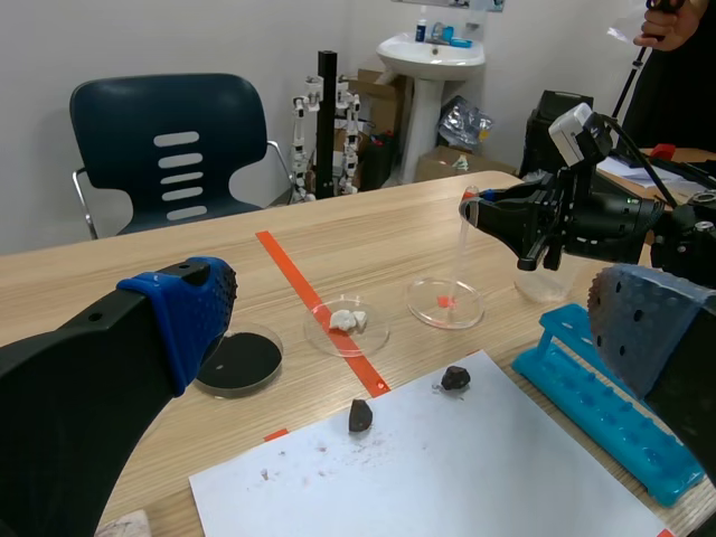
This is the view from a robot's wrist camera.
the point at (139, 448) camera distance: 0.341 meters
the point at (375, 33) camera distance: 2.484 meters
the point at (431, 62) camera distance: 2.188 meters
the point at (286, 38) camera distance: 1.823 meters
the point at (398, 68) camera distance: 2.248 meters
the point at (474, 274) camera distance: 0.584 meters
